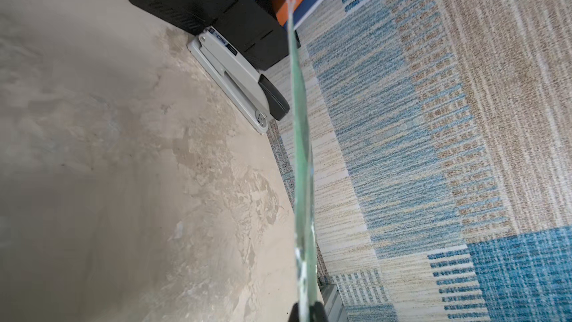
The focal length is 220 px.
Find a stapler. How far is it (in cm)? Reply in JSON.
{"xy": [261, 104], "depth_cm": 33.6}
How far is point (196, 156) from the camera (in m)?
0.249
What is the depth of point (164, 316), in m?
0.176
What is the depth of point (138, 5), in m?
0.236
